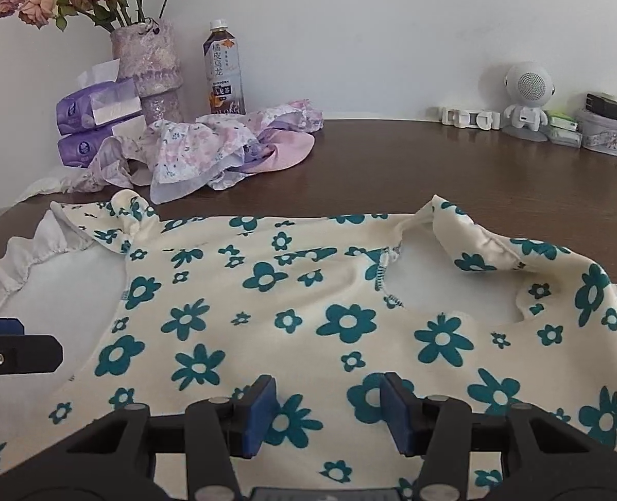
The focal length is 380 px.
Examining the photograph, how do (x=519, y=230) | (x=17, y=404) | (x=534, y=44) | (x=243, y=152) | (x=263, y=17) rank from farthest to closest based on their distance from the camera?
(x=263, y=17)
(x=534, y=44)
(x=243, y=152)
(x=519, y=230)
(x=17, y=404)

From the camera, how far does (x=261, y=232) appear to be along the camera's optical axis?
0.925ft

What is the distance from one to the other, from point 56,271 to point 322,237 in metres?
0.234

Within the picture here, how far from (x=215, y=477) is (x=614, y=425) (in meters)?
0.158

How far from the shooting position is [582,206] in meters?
0.330

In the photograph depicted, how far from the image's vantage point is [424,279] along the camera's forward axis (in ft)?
0.763

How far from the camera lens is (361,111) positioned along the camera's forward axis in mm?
677

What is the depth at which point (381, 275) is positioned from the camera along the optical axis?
238 millimetres

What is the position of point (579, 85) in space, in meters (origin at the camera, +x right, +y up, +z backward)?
(0.487, 0.320, -0.533)

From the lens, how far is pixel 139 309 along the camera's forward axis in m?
0.234

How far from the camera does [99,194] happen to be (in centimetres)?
46.2

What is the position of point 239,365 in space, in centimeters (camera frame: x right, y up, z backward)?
(-3.5, -5.7, -18.5)

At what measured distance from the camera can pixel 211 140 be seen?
0.425 m

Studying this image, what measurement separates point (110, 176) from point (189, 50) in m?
0.380

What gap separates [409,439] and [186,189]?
369 mm

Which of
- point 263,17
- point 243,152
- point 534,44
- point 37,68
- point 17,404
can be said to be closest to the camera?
point 17,404

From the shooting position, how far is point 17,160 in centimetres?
91.9

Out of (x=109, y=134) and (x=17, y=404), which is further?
(x=109, y=134)

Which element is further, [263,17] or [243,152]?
[263,17]

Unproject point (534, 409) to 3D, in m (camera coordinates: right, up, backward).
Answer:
(0.056, -0.038, -0.077)

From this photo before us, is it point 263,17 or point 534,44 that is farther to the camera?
point 263,17

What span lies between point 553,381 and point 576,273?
0.217ft

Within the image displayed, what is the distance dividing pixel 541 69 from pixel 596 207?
316 mm
